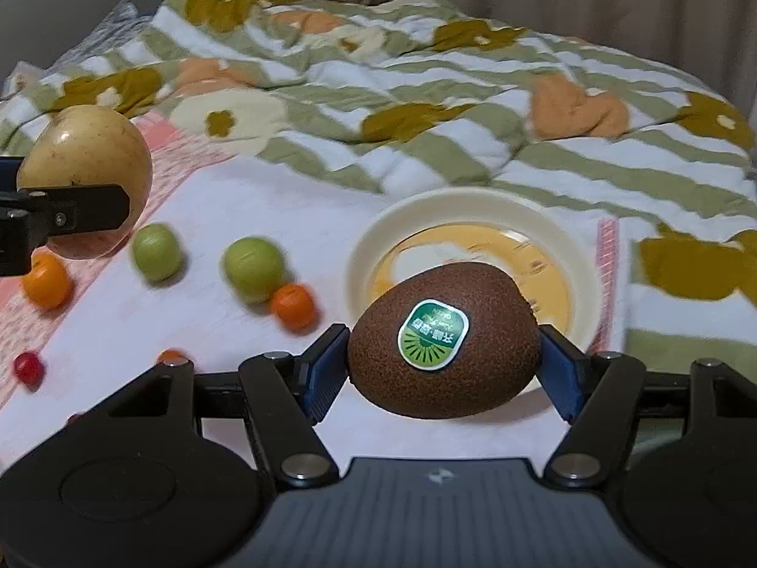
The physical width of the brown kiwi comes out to 5.5 cm.
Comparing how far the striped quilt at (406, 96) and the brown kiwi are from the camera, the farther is the striped quilt.
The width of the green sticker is 1.6 cm.
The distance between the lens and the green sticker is 11.9 cm.
